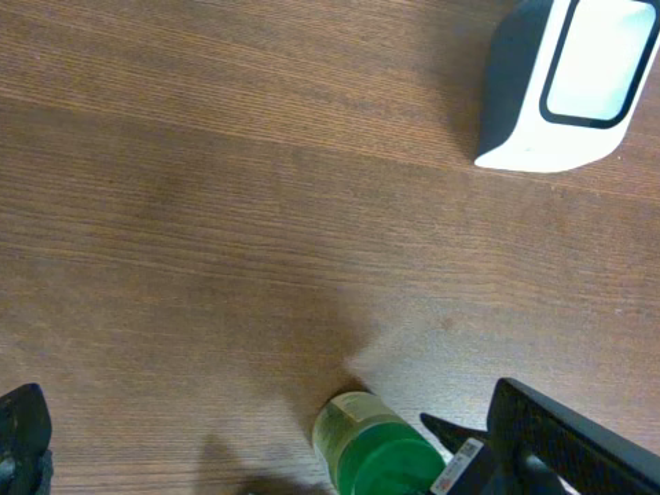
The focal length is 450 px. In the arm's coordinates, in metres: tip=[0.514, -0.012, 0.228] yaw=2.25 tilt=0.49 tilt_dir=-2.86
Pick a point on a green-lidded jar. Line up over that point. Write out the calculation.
Green-lidded jar: pixel (378, 459)
Where the gripper would land: (205, 290)
Error right in the picture ≈ 0.101 m
Error up in the picture ≈ -0.097 m
Picture right, in the arm's axes = (cos(yaw), sin(yaw)) = (cos(2.25), sin(2.25)) = (-0.628, 0.778)
Picture up, in the arm's axes = (-sin(yaw), cos(yaw)) = (-0.778, -0.628)
Move = error right × picture right + error up × picture up = 0.101 × (-0.628, 0.778) + (-0.097) × (-0.778, -0.628) = (0.012, 0.139) m
New position = tip + move = (0.514, -0.012) + (0.012, 0.139) = (0.526, 0.127) m
Length of the move = √(0.012² + 0.139²) = 0.140 m
Lined up to begin with (within 0.02 m)? 0.140 ≥ 0.02, so no
